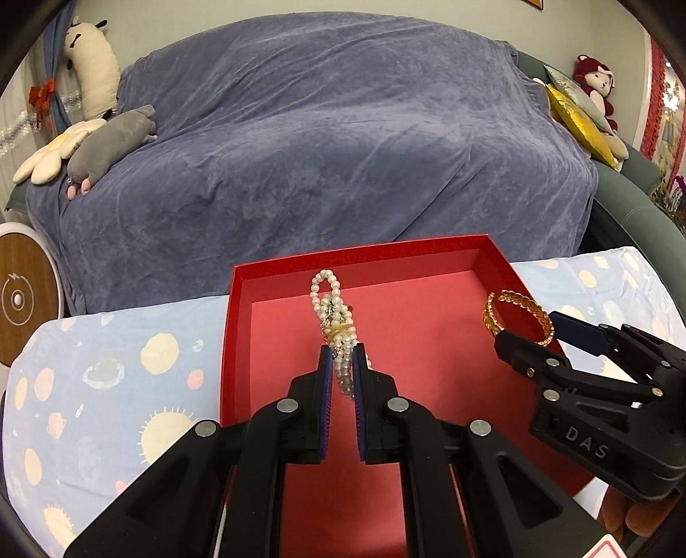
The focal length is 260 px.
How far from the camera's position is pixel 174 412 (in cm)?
17.0

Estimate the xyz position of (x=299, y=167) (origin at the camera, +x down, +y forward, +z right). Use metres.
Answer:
(-0.289, 0.582, -0.110)

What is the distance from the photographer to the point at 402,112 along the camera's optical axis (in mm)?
704

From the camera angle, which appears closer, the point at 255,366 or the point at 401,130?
the point at 255,366

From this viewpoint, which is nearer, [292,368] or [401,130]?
[292,368]

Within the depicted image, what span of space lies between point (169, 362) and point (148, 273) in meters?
0.670

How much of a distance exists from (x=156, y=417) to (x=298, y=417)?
0.616 ft

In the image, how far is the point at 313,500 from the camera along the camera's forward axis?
13.4cm

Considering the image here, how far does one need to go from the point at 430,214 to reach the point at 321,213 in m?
0.291

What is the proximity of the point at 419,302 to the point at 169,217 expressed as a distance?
0.680 metres

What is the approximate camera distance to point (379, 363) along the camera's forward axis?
204 millimetres

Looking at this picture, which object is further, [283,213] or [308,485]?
[283,213]

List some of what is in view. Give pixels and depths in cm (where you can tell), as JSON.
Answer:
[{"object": "pearl bracelet", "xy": [332, 307]}, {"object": "red box", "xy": [240, 326], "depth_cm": 20.0}]

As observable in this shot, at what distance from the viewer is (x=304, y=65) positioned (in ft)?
2.314

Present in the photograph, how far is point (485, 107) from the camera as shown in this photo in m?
0.767

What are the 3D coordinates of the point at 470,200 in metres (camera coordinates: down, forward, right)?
(-0.249, 0.663, 0.355)

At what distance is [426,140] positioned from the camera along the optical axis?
596mm

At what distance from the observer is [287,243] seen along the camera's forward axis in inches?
26.91
